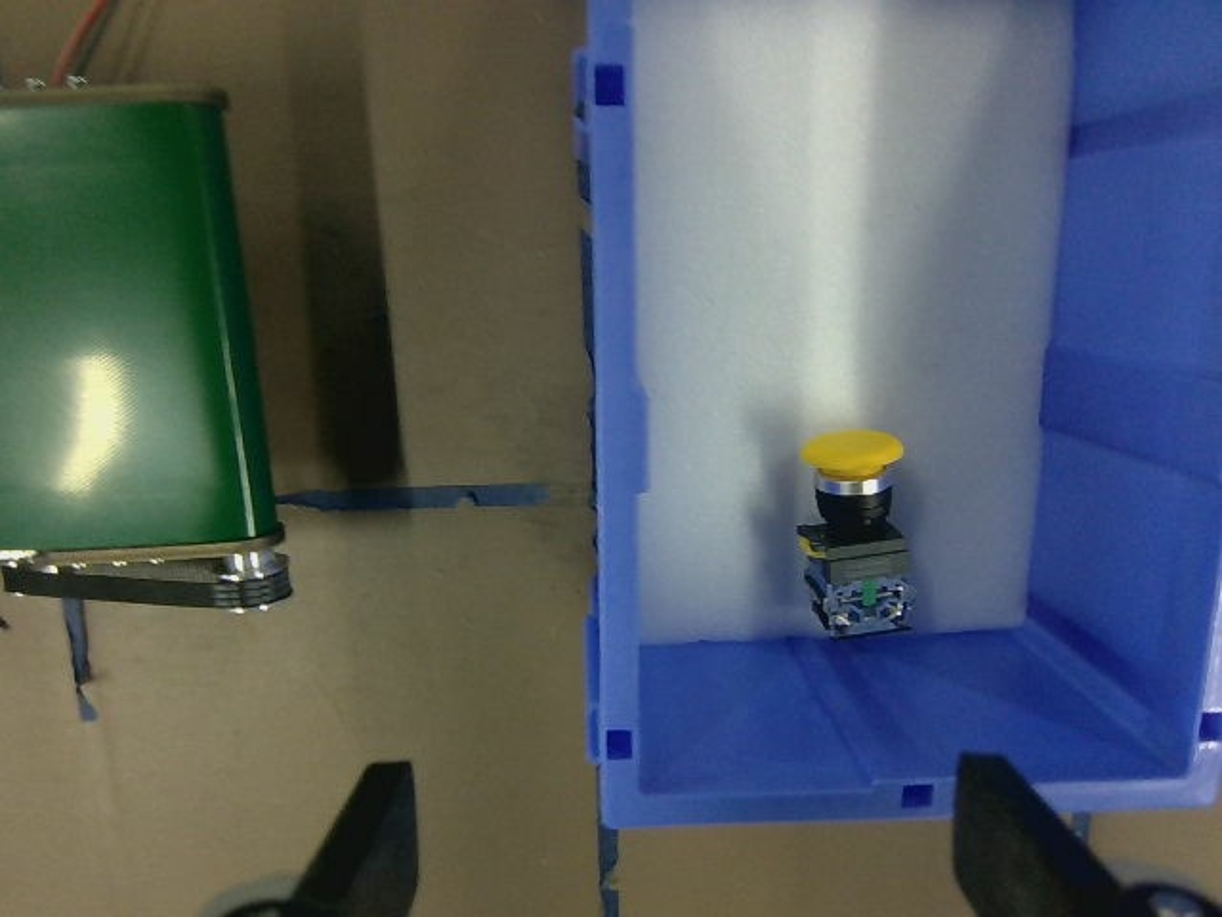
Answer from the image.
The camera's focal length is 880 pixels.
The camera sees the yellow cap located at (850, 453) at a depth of 34.1 cm.
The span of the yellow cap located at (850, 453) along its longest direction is 3.7 cm.
